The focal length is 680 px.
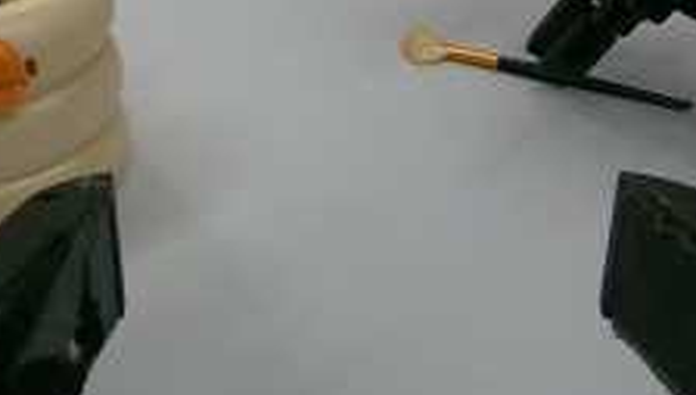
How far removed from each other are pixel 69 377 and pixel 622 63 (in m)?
0.401

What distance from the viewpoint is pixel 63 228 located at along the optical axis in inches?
3.10

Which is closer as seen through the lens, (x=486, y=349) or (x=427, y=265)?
(x=486, y=349)

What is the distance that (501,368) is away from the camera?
251 mm

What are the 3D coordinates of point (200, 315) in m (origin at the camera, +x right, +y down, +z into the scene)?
(-0.055, 0.044, 0.250)

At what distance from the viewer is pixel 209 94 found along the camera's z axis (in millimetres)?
346

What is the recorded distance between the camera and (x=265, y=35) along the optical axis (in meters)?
0.392

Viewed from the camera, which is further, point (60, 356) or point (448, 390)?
point (448, 390)

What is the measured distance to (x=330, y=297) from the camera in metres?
0.264

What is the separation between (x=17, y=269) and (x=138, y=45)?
32.8 centimetres

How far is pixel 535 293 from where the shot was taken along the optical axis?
0.277 m

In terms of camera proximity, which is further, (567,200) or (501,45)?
(501,45)

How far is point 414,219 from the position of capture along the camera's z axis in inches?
11.79

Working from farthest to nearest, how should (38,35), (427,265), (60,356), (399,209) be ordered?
(399,209), (427,265), (38,35), (60,356)

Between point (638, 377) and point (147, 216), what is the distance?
0.201 m

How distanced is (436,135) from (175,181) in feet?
0.432

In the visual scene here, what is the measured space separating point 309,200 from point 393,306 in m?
0.064

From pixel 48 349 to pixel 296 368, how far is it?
173mm

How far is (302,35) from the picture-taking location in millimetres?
396

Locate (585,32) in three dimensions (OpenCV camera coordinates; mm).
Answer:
(124, -86, 356)

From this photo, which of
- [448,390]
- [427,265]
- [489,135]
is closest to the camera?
[448,390]

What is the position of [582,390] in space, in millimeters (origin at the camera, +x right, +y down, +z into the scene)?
(83, 69, 248)

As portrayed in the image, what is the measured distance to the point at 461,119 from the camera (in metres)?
0.355
